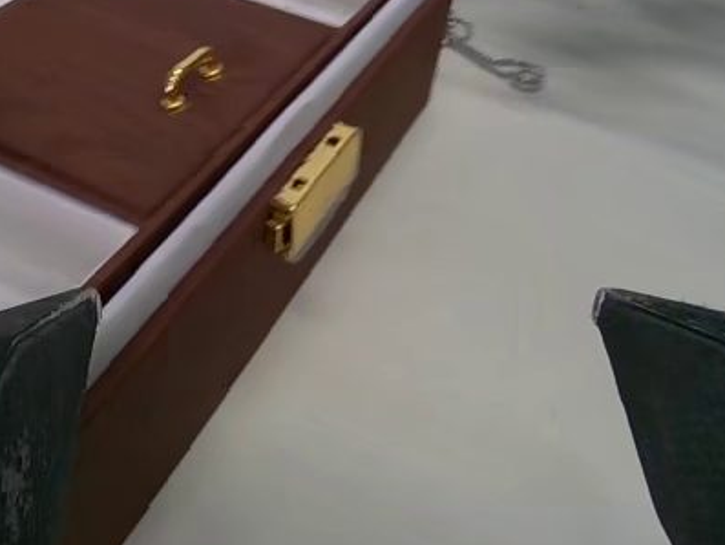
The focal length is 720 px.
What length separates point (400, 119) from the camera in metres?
0.237

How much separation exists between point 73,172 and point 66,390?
0.063m

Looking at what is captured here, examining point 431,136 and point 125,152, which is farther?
point 431,136

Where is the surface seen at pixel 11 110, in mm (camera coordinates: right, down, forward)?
(-74, -34, 144)

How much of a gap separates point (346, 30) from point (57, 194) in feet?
0.293

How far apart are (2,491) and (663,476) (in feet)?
0.238

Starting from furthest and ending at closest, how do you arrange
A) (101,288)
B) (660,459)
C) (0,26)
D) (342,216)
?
(342,216), (0,26), (101,288), (660,459)

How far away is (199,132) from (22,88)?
0.138 ft

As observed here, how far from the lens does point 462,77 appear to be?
286 mm

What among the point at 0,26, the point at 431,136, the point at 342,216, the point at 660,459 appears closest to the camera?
the point at 660,459

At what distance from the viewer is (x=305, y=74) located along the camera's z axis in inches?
6.62

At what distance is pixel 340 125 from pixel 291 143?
0.016 m

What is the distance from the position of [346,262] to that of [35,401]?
142mm

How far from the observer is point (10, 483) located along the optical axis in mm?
66

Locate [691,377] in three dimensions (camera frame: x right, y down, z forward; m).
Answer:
(0.036, 0.011, 0.083)

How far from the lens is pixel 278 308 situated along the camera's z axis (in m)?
0.188

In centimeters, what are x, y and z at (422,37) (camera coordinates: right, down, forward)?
(1.8, -7.3, 22.5)

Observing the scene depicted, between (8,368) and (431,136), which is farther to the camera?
(431,136)

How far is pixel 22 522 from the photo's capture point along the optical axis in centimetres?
6.9

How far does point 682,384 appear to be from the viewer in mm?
85

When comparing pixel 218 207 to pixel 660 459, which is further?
pixel 218 207

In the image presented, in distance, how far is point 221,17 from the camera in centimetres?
17.9

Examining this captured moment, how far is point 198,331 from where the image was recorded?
0.460 ft
